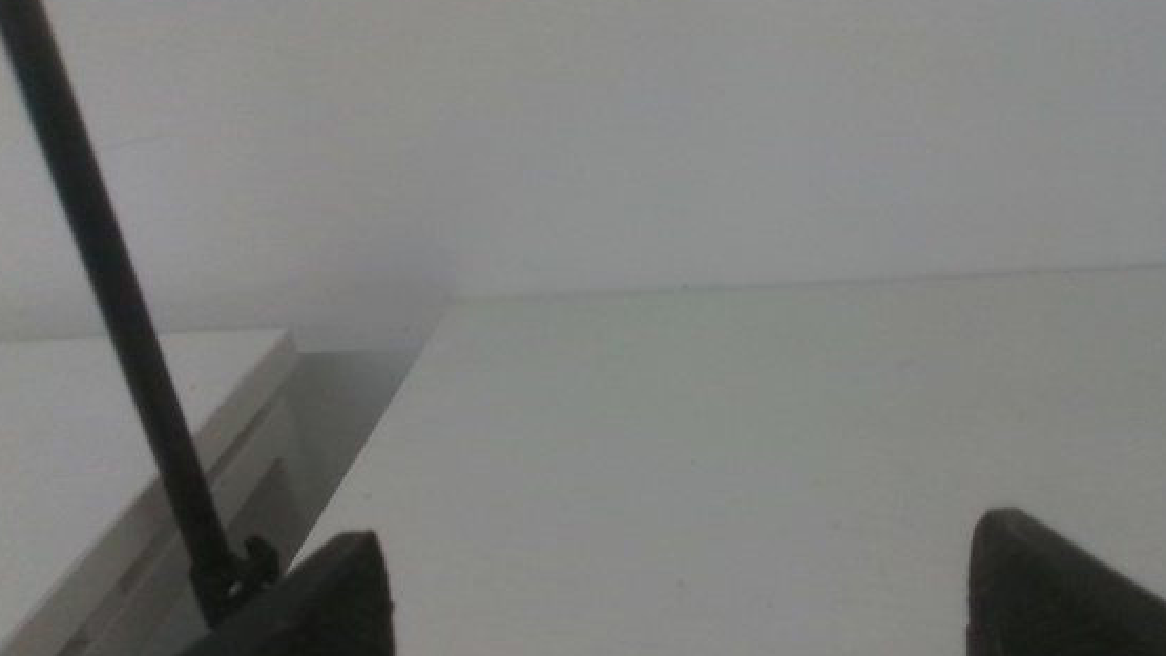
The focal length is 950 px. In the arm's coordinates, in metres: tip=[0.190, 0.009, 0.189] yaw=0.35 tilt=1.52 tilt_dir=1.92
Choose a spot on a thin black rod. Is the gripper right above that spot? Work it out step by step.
Thin black rod: pixel (112, 303)
Going straight down, the gripper lands: below the picture
Gap right in the picture: about -0.239 m
Gap up in the picture: about 0.282 m
Picture right, in the arm's axes = (cos(yaw), sin(yaw)) = (cos(0.35), sin(0.35)) = (0.939, 0.343)
Picture up, in the arm's axes = (-sin(yaw), cos(yaw)) = (-0.343, 0.939)
Move = gap right * picture right + gap up * picture up = -0.239 * (0.939, 0.343) + 0.282 * (-0.343, 0.939) = (-0.321, 0.183) m
Goal = tip + move = (0.190, 0.009) + (-0.321, 0.183) = (-0.131, 0.192) m
Length of the move = sqrt((-0.321)^2 + 0.183^2) = 0.369 m
Lined up (within 0.02 m)? 0.369 >= 0.02, so no
